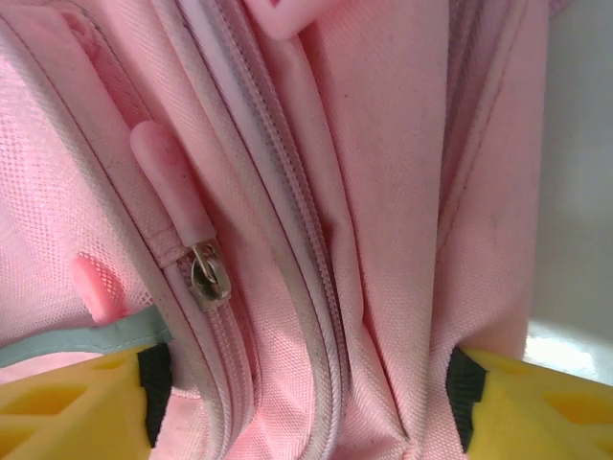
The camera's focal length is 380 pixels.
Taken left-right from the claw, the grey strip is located 4.1cm left.
